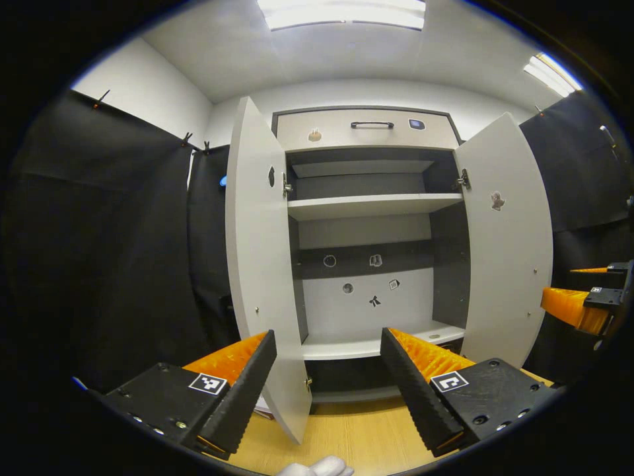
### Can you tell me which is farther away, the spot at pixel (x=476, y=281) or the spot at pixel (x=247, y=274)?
spot at pixel (x=476, y=281)

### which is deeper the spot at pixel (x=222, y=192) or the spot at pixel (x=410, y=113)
spot at pixel (x=222, y=192)

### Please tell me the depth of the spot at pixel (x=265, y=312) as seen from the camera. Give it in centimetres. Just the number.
28.2

